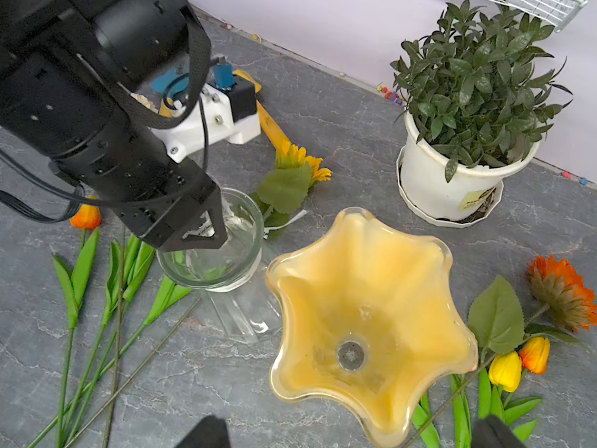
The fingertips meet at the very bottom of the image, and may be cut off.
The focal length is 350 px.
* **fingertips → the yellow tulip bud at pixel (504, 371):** 39.1 cm.
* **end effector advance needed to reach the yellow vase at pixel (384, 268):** 18.7 cm.
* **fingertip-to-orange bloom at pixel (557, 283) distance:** 43.3 cm.
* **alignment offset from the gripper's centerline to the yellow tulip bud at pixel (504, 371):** Right by 18.5 cm, down by 23.6 cm.
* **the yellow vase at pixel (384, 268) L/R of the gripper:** Right.
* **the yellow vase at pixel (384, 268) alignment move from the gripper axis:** Right by 2.9 cm, down by 6.4 cm.
